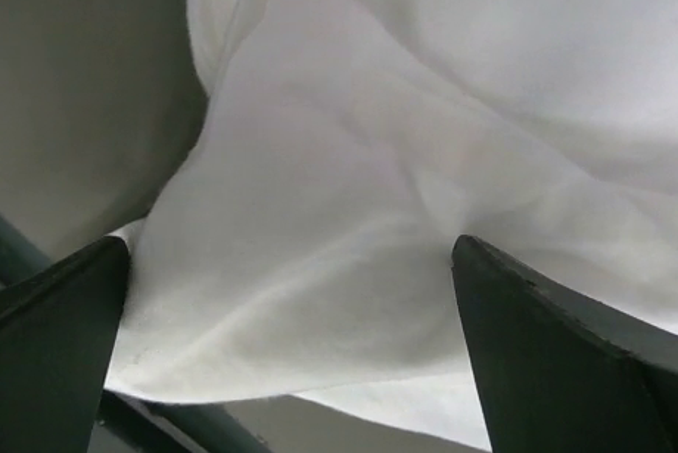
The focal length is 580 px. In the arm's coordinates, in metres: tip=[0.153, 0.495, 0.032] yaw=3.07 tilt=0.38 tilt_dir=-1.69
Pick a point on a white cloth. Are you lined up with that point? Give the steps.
White cloth: at (515, 68)
Where the gripper would land: (289, 247)
Offset right in the image ~ 0.055 m
Offset up in the image ~ 0.044 m
Image right, in the arm's axes = (cos(yaw), sin(yaw)) = (cos(3.07), sin(3.07)) = (-0.997, 0.072)
Image up, in the arm's axes = (-sin(yaw), cos(yaw)) = (-0.072, -0.997)
Move = offset right * image right + offset up * image up = 0.055 * (-0.997, 0.072) + 0.044 * (-0.072, -0.997) = (-0.058, -0.040) m
New position = tip + move = (0.153, 0.495) + (-0.058, -0.040) = (0.095, 0.455) m
Distance to move = sqrt((-0.058)**2 + (-0.040)**2) = 0.070 m
Lined up (within 0.02 m)? 0.070 >= 0.02, so no
